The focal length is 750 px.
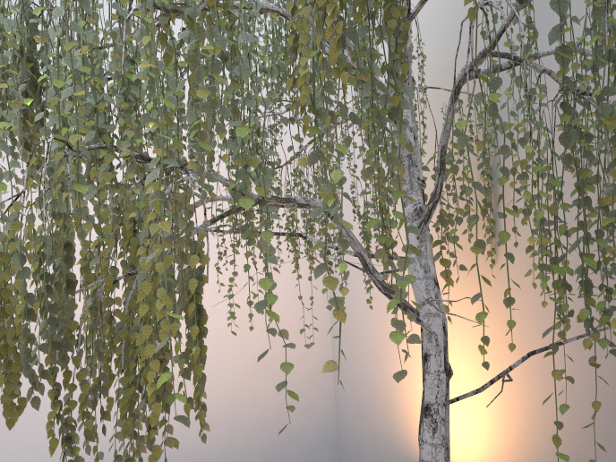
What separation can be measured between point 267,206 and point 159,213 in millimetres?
327

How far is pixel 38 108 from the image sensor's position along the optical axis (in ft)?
7.41

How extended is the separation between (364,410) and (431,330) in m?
2.21

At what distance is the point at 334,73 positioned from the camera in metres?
1.33

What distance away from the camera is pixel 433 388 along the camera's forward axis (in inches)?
85.8

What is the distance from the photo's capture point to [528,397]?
261 centimetres

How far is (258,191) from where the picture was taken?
5.79 ft

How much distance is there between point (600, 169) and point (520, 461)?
44.9 inches

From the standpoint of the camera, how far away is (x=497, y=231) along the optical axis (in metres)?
2.82

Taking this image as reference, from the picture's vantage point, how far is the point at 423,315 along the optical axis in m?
2.21

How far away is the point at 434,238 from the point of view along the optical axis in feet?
10.9

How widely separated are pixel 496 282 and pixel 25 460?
2611 mm

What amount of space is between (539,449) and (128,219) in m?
1.60

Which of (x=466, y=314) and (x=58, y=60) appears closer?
(x=58, y=60)

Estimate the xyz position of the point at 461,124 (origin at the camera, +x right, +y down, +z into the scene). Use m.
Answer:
(0.26, -0.19, 1.33)

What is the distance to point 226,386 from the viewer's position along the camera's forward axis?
14.4ft

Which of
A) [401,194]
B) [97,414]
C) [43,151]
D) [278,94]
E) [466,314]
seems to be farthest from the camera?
[97,414]

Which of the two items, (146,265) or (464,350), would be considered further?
(464,350)

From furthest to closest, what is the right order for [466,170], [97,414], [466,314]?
[97,414]
[466,314]
[466,170]

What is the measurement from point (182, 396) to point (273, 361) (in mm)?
3201

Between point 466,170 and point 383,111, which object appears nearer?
point 383,111

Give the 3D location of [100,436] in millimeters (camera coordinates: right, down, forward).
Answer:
(-1047, 1083, 4175)

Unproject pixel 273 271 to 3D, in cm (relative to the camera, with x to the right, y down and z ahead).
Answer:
(-19, 24, 455)
